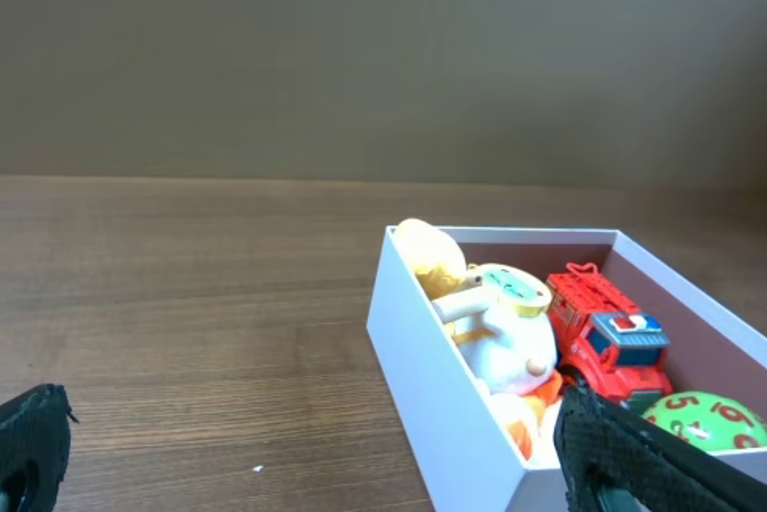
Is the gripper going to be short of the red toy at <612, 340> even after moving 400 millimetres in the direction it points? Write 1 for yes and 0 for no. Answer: 0
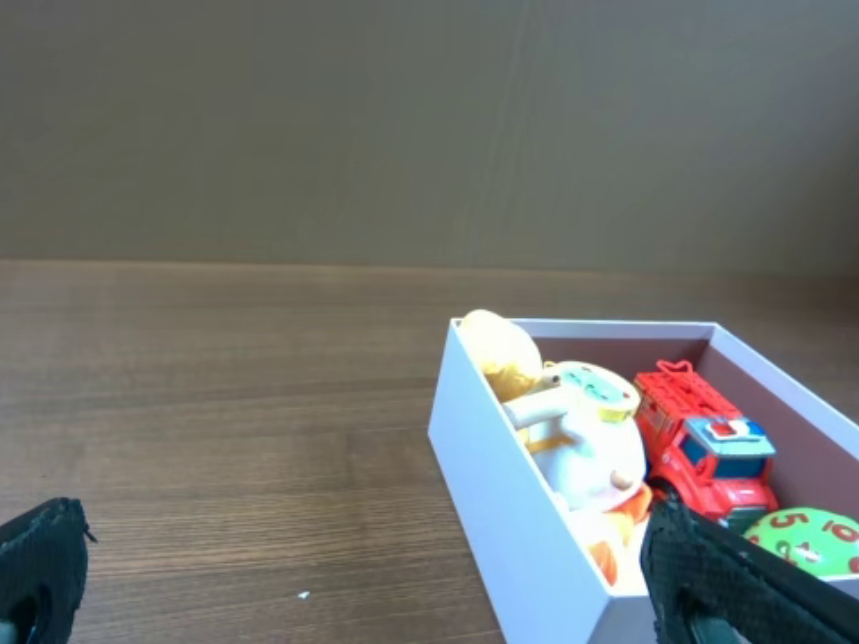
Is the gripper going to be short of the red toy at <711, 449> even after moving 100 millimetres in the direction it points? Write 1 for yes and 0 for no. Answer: 1
